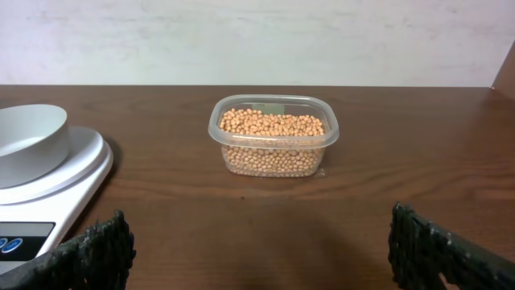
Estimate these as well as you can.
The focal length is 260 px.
<question>How far away is the scale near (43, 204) from the hand's fingertips in inches?</question>
<answer>approx 11.5 in</answer>
